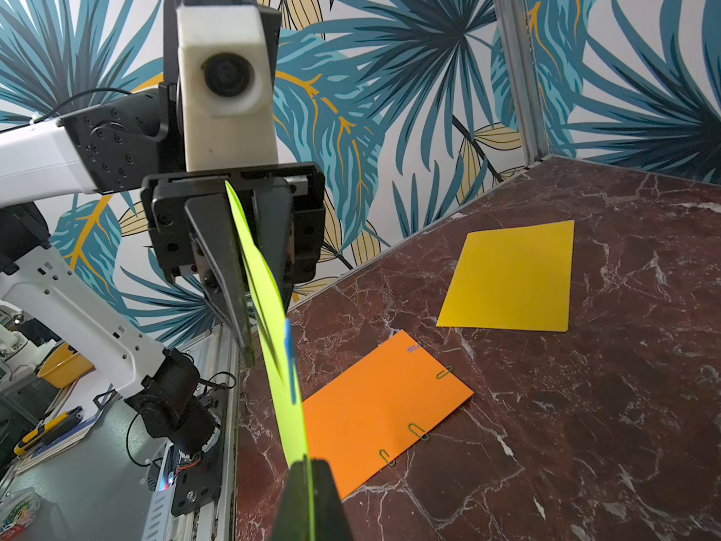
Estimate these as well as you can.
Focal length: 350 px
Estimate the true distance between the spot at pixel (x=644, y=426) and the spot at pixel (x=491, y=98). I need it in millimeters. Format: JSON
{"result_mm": 611}
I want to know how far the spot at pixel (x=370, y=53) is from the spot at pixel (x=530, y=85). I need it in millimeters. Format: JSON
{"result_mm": 319}
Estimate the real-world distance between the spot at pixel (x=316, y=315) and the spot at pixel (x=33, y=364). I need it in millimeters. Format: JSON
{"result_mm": 1066}
